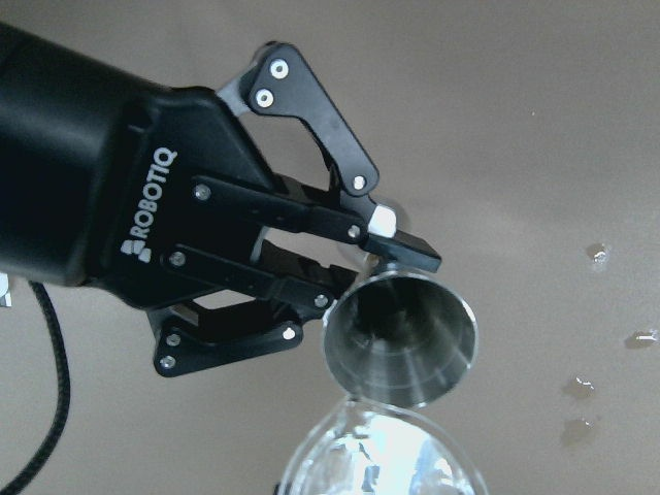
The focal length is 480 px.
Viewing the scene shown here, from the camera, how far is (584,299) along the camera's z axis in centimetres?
31.8

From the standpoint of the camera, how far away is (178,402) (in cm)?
40.1

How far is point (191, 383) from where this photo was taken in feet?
1.291

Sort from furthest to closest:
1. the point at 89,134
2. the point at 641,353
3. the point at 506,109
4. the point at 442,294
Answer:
the point at 641,353 > the point at 506,109 > the point at 442,294 > the point at 89,134

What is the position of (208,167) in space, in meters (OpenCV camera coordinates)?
(-0.038, -0.024, 0.148)

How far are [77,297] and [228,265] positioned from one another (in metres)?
0.292

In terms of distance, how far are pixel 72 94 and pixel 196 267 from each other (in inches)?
2.43

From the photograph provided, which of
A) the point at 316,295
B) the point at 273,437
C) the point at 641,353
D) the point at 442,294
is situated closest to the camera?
the point at 442,294

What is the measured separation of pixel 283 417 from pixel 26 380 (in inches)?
9.37

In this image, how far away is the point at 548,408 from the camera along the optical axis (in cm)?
34.3

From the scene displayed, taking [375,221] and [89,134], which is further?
[375,221]

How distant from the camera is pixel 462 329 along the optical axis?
0.493ft

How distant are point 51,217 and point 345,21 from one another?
23.0cm

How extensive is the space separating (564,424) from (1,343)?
0.468 metres

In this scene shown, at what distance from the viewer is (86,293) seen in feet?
1.274

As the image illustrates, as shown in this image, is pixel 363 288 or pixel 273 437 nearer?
pixel 363 288

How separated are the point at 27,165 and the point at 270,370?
0.921 feet

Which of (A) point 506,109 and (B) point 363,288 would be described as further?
(A) point 506,109

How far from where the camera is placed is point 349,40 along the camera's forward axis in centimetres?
30.1

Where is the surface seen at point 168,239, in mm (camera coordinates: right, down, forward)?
(-53, -2, 155)

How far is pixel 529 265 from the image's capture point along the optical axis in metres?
0.319

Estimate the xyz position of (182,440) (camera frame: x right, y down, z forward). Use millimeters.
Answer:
(-129, 168, 411)

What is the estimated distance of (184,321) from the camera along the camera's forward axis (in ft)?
0.578
